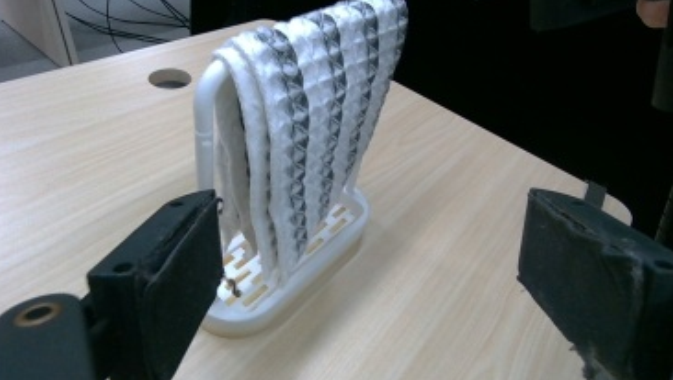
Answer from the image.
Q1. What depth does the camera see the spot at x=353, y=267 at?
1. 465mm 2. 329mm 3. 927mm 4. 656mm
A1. 2. 329mm

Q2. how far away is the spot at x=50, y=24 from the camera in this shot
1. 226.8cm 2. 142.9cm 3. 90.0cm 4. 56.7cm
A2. 2. 142.9cm

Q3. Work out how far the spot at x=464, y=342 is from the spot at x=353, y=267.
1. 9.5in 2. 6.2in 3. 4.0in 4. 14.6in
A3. 3. 4.0in

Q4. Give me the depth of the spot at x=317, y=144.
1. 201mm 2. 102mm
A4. 1. 201mm

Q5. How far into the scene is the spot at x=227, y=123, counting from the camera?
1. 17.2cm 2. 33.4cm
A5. 1. 17.2cm

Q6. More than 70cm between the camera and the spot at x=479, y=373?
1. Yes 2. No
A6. 2. No

